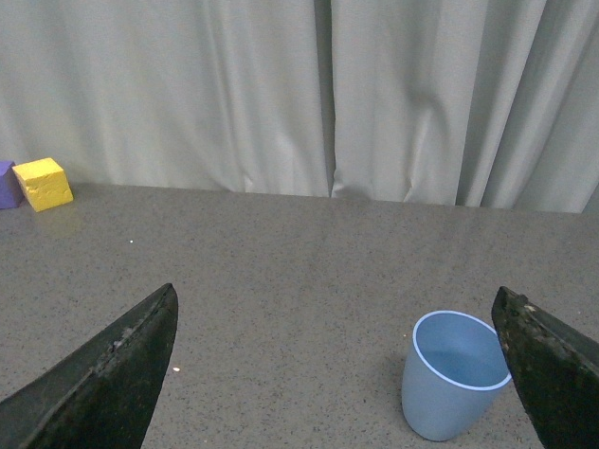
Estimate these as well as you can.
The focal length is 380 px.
Q1. What's the range from the camera to the yellow block seen at 43,182, in mm? Leave out the unit.
A1. 598

Q2. Which one's nearer, point 154,331 or point 468,273?
A2. point 154,331

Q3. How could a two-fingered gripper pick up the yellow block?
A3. Pinch it gently by two opposite sides.

Q4. At what distance from the camera does point 373,260 appear, in mm? Leave out the unit.
A4. 552

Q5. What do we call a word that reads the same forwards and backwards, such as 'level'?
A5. A word like that is called a palindrome.

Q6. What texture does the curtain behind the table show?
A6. The curtain hangs in soft vertical folds.

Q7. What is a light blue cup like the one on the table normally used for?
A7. It is normally used for holding drinks.

